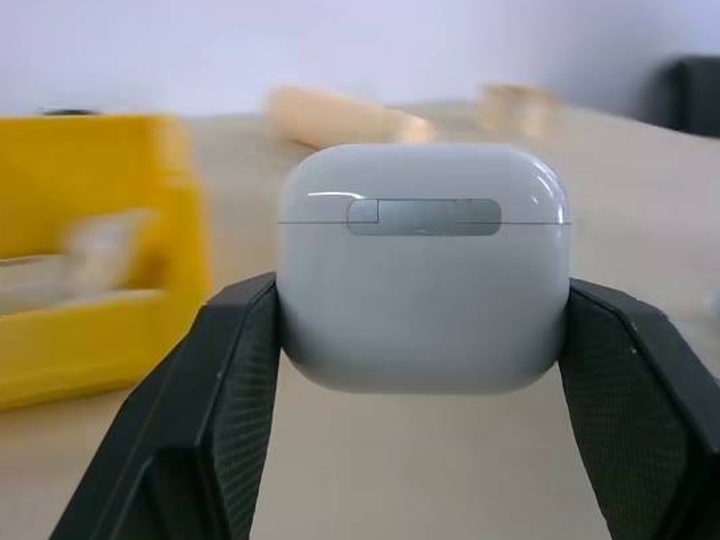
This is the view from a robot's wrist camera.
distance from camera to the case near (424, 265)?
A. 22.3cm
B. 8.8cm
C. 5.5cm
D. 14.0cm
B. 8.8cm
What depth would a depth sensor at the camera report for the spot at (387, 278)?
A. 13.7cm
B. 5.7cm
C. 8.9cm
C. 8.9cm
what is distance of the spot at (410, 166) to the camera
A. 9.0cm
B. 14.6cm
A. 9.0cm
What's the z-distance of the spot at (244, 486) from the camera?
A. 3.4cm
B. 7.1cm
B. 7.1cm
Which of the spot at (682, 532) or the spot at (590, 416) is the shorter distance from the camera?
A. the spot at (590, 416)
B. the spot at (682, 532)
B. the spot at (682, 532)
